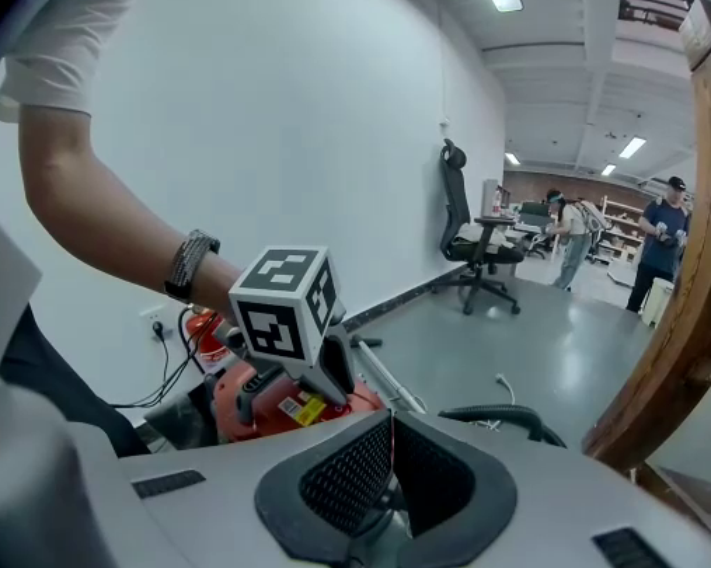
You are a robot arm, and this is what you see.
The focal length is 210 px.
Q1. does the vacuum sit further than 50 centimetres away from the lens
Yes or no?
A1. no

